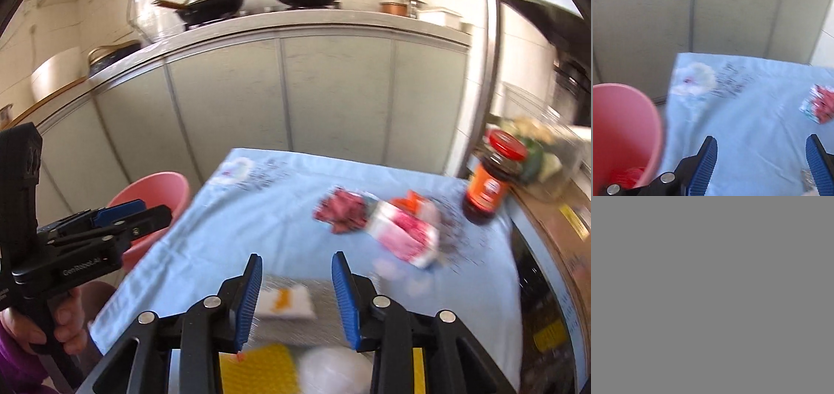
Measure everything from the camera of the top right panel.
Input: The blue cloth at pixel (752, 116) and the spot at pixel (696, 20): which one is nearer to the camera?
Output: blue cloth at pixel (752, 116)
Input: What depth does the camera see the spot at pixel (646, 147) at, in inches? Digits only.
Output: 14.8
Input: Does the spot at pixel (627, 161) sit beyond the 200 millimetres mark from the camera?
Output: yes
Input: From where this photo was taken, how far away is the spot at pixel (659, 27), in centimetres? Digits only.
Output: 67.3
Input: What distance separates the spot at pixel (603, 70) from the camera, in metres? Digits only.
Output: 0.682
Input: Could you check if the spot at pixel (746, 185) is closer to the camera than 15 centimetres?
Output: no
